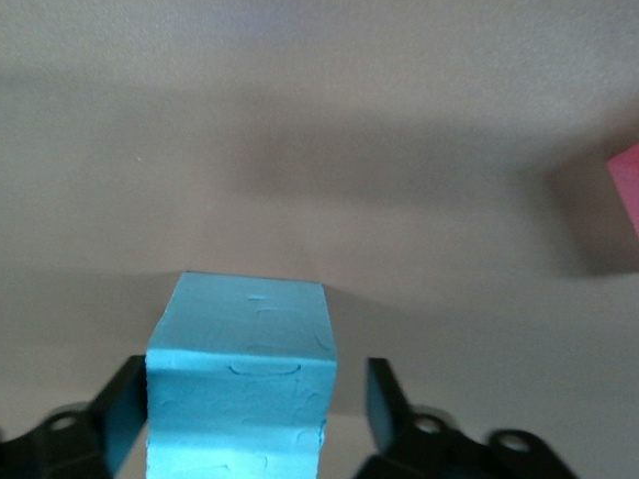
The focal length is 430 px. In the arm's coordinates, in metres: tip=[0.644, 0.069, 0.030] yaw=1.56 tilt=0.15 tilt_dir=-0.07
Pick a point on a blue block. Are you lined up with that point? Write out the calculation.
Blue block: at (242, 352)
Where the gripper would land: (262, 371)
Gap right in the image ≈ -0.004 m
Gap up in the image ≈ 0.024 m
Image right, in the arm's axes = (cos(yaw), sin(yaw)) = (cos(1.56), sin(1.56)) = (0.011, 1.000)
Image up, in the arm's axes = (-sin(yaw), cos(yaw)) = (-1.000, 0.011)
Move = gap right × image right + gap up × image up = -0.004 × (0.011, 1.000) + 0.024 × (-1.000, 0.011) = (-0.024, -0.004) m
Goal = tip + move = (0.644, 0.069) + (-0.024, -0.004) = (0.620, 0.065) m
Distance to move = √((-0.024)² + (-0.004)²) = 0.024 m
Lined up (within 0.02 m)? 0.024 ≥ 0.02, so no
